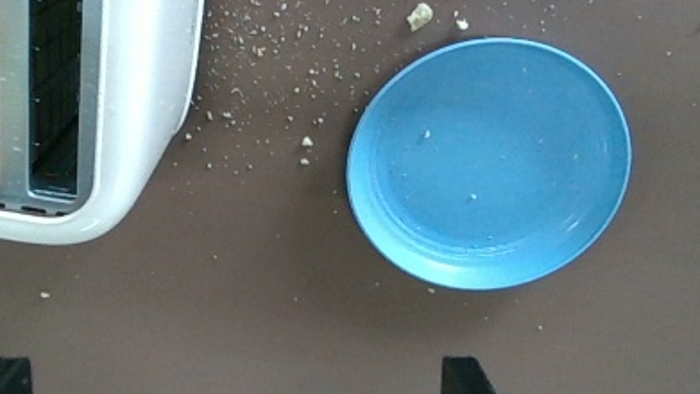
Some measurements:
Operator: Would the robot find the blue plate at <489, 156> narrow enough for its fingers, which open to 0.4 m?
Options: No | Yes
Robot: Yes
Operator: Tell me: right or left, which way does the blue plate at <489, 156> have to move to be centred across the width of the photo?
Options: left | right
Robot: left
